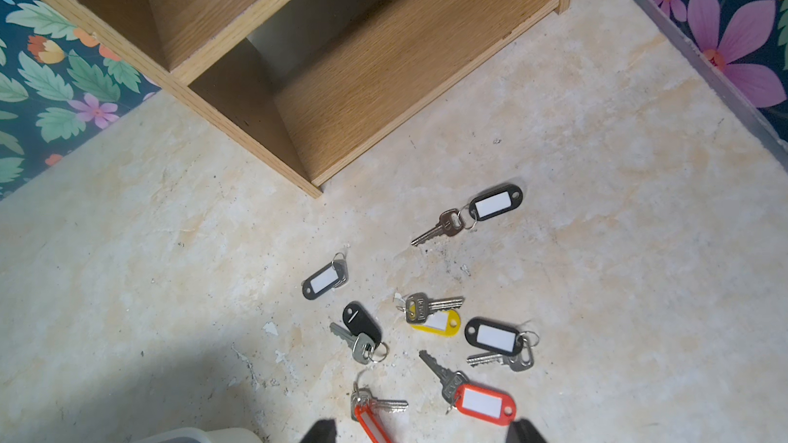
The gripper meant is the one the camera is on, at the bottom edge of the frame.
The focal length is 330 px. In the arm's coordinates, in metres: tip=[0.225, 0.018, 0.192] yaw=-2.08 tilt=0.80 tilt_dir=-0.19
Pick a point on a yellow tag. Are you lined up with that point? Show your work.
Yellow tag: pixel (443, 322)
Spot straight below the gripper: (480, 387)
Gap right in the image ≈ -0.030 m
Gap up in the image ≈ 0.049 m
Image right, in the arm's axes = (cos(yaw), sin(yaw)) = (cos(-2.08), sin(-2.08)) = (-0.487, -0.873)
Image up, in the arm's axes = (-sin(yaw), cos(yaw)) = (0.873, -0.487)
Move = gap right · image right + gap up · image up = -0.030 · (-0.487, -0.873) + 0.049 · (0.873, -0.487) = (0.057, 0.002) m
Goal = tip + move = (0.225, 0.018) + (0.057, 0.002) = (0.282, 0.020) m
Length of the move = √(0.057² + 0.002²) = 0.057 m
Lined up (within 0.02 m)? 0.057 ≥ 0.02, so no
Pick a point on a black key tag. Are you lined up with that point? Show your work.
Black key tag: pixel (499, 201)
Spot straight below the gripper: (480, 387)
Gap right in the image ≈ 0.025 m
Gap up in the image ≈ 0.148 m
Image right, in the arm's axes = (cos(yaw), sin(yaw)) = (cos(-2.08), sin(-2.08)) = (-0.487, -0.873)
Image up, in the arm's axes = (-sin(yaw), cos(yaw)) = (0.873, -0.487)
Move = gap right · image right + gap up · image up = 0.025 · (-0.487, -0.873) + 0.148 · (0.873, -0.487) = (0.117, -0.094) m
Goal = tip + move = (0.225, 0.018) + (0.117, -0.094) = (0.342, -0.076) m
Length of the move = √(0.117² + (-0.094)²) = 0.150 m
Lined up (within 0.02 m)? 0.150 ≥ 0.02, so no
